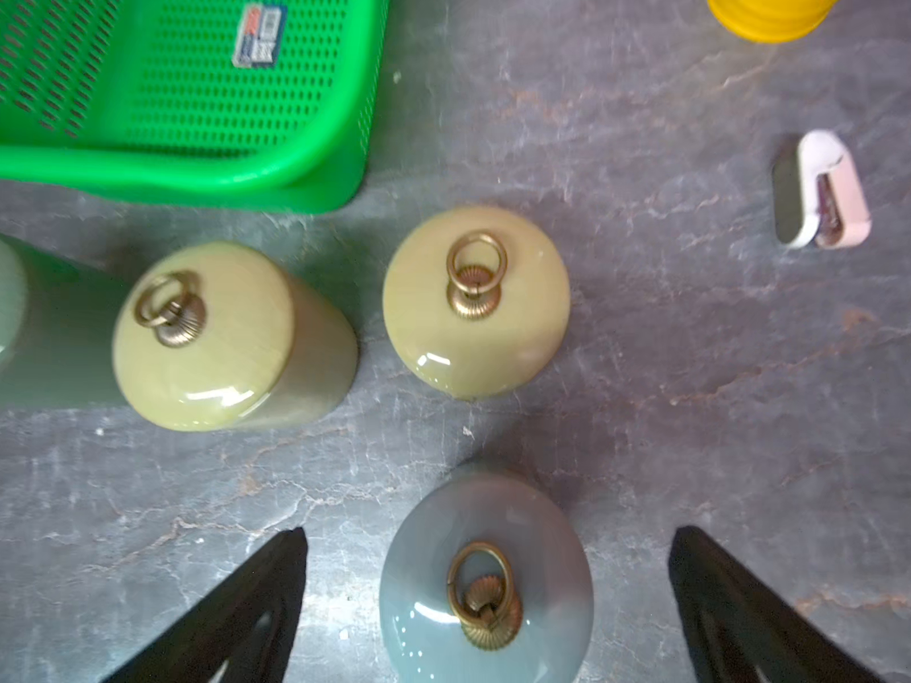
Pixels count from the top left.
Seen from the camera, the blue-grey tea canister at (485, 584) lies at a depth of 13.3 cm.
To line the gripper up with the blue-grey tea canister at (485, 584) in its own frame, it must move 4.4 cm down.
